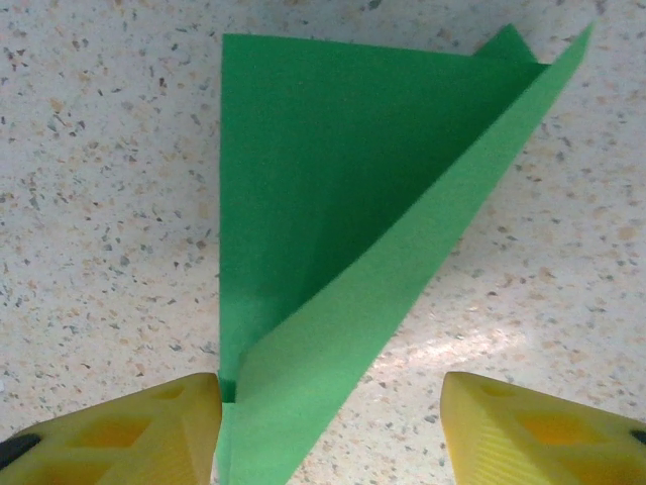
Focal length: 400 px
my fingertips and the green sheet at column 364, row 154: how far apart in millimeters? Reply in plain English.
Answer:
That's about 62 mm.
